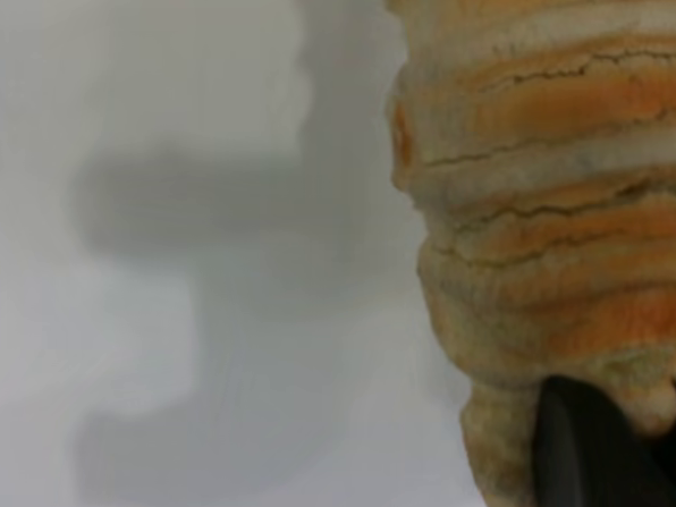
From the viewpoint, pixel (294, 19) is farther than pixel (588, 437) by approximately one hundred thirteen millimetres.
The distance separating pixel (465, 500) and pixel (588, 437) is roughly one hundred thirty-five millimetres.
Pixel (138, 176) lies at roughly two hundred eleven millimetres from the camera.
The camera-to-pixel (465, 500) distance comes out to two hundred twenty-eight millimetres.
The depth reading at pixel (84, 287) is two hundred ten millimetres.
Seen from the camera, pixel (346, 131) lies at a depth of two hundred twenty millimetres.
